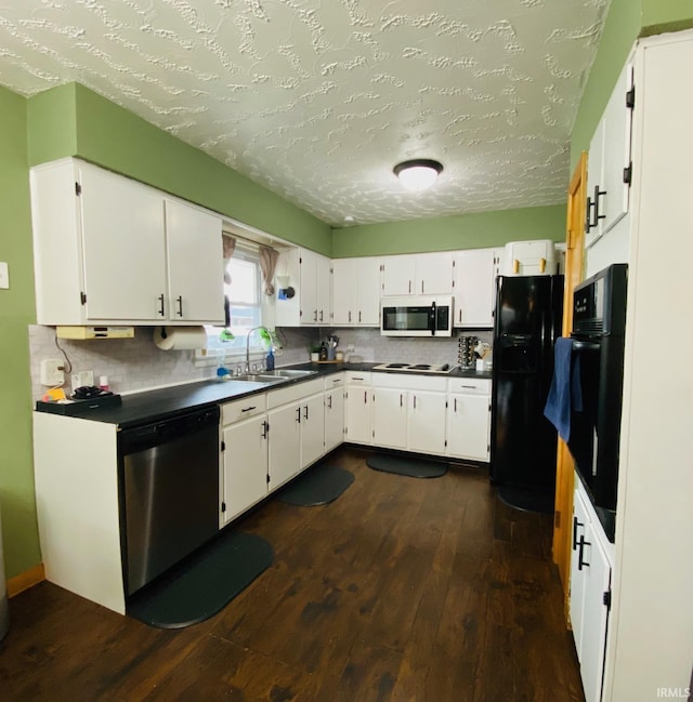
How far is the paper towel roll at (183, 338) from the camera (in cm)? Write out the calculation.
Edge pixels: (153, 338), (207, 338)
Physical size ≈ 36.2 cm
Size in the image = 207 − 153 = 54 px
Focal length ≈ 370 px
Distance = focal length × physical size ÷ size in the image = 370 × 36.2 ÷ 54 = 248.0 cm
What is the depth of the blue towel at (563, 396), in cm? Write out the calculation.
Edge pixels: (574, 339), (558, 436)
Physical size ≈ 36.8 cm
Size in the image = √((574 − 558)² + (436 − 339)²) = 98 px
Distance = focal length × physical size ÷ size in the image = 370 × 36.8 ÷ 98 = 138.9 cm
